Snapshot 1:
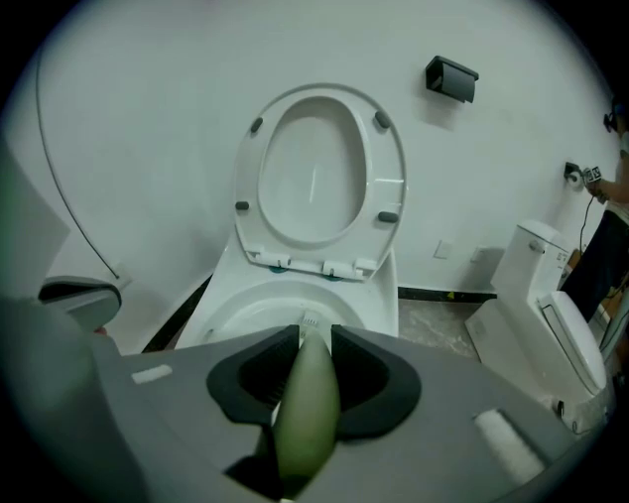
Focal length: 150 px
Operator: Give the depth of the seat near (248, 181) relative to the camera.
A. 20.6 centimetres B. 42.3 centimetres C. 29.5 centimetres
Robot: C
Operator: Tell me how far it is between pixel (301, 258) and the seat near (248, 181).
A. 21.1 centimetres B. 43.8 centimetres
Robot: A
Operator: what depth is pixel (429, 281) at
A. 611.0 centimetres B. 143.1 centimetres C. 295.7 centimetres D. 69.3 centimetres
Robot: D
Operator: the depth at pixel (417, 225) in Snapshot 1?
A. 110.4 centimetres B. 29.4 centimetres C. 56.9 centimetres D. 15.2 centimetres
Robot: C
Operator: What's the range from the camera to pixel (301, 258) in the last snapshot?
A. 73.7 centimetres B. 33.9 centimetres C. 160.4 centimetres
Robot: B
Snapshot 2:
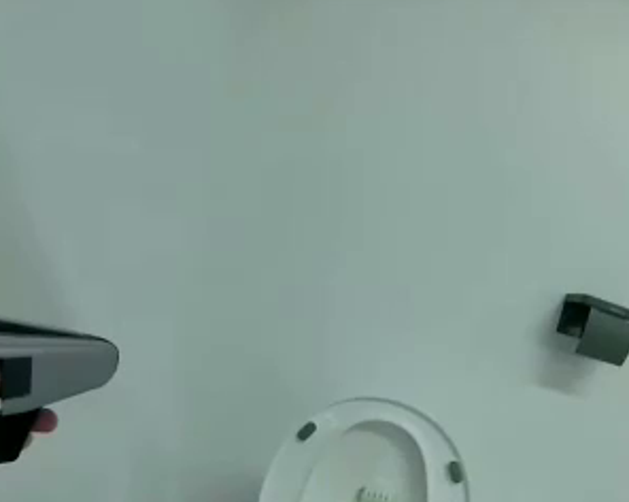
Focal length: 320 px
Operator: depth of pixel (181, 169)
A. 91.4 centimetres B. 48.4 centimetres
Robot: A
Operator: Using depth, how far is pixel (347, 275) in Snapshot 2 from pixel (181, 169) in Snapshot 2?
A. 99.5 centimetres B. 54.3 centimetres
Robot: B
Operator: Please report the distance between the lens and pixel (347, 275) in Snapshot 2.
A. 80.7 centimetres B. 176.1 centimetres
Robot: A
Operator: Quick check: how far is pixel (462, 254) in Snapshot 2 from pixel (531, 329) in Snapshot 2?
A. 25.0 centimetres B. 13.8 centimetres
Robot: A
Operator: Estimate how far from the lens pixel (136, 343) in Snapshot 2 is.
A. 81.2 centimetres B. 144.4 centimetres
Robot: A
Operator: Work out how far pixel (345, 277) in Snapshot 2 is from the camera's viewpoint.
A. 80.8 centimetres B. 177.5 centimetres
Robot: A
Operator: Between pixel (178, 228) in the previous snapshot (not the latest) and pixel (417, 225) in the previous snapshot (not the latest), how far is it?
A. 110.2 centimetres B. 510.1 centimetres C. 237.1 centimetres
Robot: A
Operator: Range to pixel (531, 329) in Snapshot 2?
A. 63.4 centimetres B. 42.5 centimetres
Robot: A
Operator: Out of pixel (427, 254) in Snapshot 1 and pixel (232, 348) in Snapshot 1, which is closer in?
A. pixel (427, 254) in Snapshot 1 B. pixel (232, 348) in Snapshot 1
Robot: B
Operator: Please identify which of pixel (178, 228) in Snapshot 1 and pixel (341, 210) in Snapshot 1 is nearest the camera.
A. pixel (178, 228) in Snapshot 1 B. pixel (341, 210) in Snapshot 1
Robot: B
